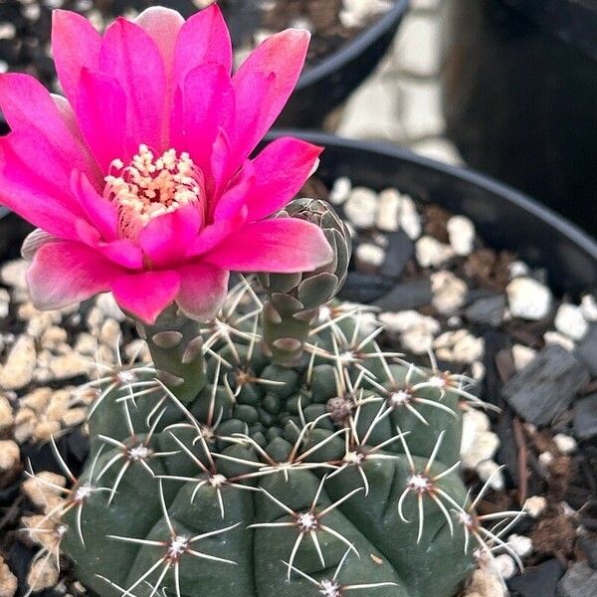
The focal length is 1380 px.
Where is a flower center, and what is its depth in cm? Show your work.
Position in the image: (151, 187)
Edges: (112, 202), (196, 167)
Span in the image = sqrt((196 - 112)**2 + (202 - 167)**2) = 91 px
Real span ~ 1.2 cm
Depth = focal length * real span / span in the image = 1380 * 1.2 / 91 = 18.2 cm
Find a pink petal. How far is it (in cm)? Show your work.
Position in the image: (136, 81)
Edges: (120, 17), (154, 149)
Span in the image = sqrt((154 - 120)**2 + (149 - 17)**2) = 136 px
Real span ~ 1.8 cm
Depth = focal length * real span / span in the image = 1380 * 1.8 / 136 = 18.3 cm
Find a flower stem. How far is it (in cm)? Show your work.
Position in the image: (177, 353)
Edges: (163, 311), (192, 400)
Span in the image = sqrt((192 - 163)**2 + (400 - 311)**2) = 94 px
Real span ~ 1.3 cm
Depth = focal length * real span / span in the image = 1380 * 1.3 / 94 = 19.1 cm
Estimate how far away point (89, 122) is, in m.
0.174
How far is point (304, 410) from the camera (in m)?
0.209
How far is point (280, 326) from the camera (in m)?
0.199
